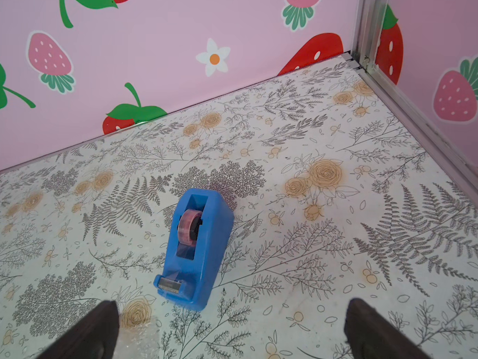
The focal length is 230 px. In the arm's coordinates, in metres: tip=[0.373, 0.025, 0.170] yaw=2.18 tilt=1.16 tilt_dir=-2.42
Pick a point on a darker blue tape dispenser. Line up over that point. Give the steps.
Darker blue tape dispenser: pixel (203, 218)
Going straight down, the gripper lands at: (275, 355)
Offset right in the image ~ -0.059 m
Offset up in the image ~ 0.111 m
Image right, in the arm's axes = (cos(yaw), sin(yaw)) = (cos(2.18), sin(2.18)) = (-0.572, 0.820)
Image up, in the arm's axes = (-sin(yaw), cos(yaw)) = (-0.820, -0.572)
Move = offset right * image right + offset up * image up = -0.059 * (-0.572, 0.820) + 0.111 * (-0.820, -0.572) = (-0.057, -0.112) m
Goal = tip + move = (0.373, 0.025) + (-0.057, -0.112) = (0.316, -0.087) m
Length of the move = sqrt((-0.057)**2 + (-0.112)**2) = 0.126 m
Lined up before moving (within 0.02 m)? 0.126 >= 0.02, so no
